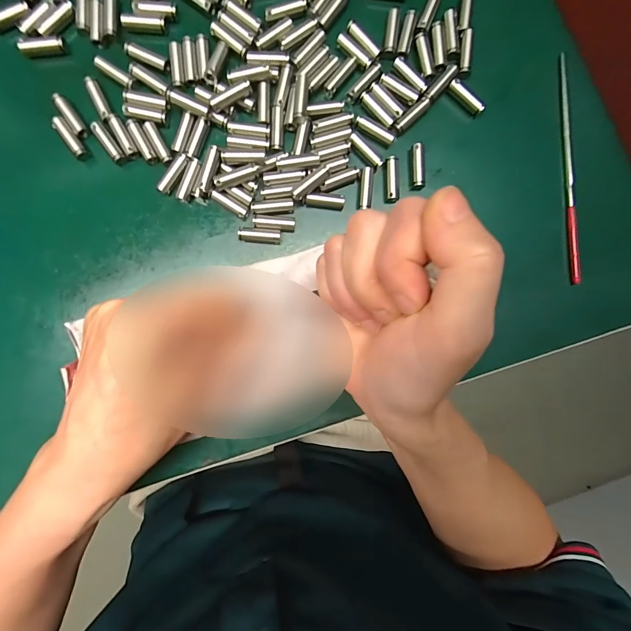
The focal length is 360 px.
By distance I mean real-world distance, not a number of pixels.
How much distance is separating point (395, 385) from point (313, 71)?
0.606 feet

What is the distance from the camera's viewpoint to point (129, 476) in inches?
6.26

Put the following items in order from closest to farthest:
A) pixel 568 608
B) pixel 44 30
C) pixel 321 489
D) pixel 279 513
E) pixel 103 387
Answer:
pixel 103 387 < pixel 568 608 < pixel 44 30 < pixel 279 513 < pixel 321 489

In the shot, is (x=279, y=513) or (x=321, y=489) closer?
(x=279, y=513)

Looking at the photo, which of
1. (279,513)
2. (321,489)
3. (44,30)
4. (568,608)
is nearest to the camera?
(568,608)

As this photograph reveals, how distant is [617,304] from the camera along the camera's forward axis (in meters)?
0.220

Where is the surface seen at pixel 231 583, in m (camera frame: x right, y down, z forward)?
(-0.047, 0.147, 0.196)

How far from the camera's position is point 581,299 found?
0.736 feet

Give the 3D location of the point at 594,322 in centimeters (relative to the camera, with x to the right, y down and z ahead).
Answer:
(17.1, 0.5, 21.9)

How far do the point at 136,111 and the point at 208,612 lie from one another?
273 mm

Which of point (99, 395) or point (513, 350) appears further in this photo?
point (513, 350)

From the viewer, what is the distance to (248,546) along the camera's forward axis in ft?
0.755

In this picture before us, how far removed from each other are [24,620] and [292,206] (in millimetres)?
259

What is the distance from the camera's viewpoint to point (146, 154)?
0.671 feet

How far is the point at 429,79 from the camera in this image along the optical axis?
0.208 meters

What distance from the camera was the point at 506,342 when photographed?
230mm

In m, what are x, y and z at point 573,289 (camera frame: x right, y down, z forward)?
(0.162, -0.016, 0.224)

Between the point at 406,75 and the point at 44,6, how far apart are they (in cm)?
21.1

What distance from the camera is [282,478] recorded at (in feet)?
1.028

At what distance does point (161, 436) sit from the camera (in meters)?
0.162

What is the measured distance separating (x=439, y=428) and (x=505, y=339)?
10.8 cm

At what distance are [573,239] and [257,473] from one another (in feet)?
0.995
